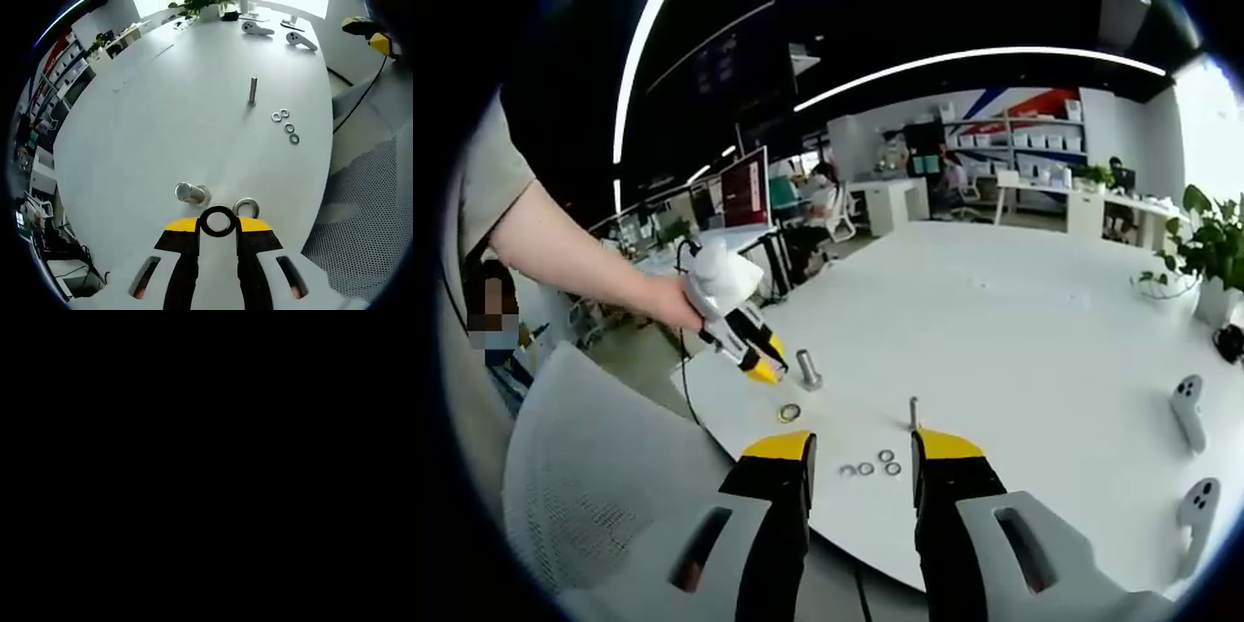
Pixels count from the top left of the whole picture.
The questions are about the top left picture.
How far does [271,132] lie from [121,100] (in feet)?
1.282

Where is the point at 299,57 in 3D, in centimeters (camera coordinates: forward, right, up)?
(28.5, 26.4, 31.9)

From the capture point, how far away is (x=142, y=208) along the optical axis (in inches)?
7.40

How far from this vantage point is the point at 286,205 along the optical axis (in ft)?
0.541

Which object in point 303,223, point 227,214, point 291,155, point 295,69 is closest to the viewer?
point 227,214

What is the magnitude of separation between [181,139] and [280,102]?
0.193 metres

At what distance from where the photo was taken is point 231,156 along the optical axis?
199 mm

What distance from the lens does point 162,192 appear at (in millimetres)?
193

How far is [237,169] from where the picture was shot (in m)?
0.192

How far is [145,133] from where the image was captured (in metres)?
0.237

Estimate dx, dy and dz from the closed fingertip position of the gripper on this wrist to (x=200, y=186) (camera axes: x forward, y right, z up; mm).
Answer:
(64, -19, 11)

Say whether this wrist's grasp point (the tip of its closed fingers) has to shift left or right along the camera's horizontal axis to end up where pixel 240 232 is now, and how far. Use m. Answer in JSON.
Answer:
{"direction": "right", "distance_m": 0.018}

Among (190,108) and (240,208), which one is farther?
(190,108)

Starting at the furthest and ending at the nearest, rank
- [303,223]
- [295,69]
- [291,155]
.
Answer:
[295,69] > [291,155] > [303,223]

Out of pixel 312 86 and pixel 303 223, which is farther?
pixel 312 86

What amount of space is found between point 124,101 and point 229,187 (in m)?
0.347

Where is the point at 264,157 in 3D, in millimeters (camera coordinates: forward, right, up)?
(193, 71, 1)

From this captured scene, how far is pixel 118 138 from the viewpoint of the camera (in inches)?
9.68

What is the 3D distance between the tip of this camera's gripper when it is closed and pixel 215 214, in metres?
0.056

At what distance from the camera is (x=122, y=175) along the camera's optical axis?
8.39 inches

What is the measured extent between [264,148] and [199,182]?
108 millimetres

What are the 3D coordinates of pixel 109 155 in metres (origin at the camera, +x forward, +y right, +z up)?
(0.234, -0.235, 0.004)

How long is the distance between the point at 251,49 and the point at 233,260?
502 mm

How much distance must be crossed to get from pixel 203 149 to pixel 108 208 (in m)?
0.224

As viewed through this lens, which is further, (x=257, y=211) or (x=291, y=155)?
(x=291, y=155)

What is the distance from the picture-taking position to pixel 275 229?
0.513ft

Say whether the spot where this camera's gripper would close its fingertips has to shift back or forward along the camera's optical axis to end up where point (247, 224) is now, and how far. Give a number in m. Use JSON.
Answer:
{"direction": "back", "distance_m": 0.035}
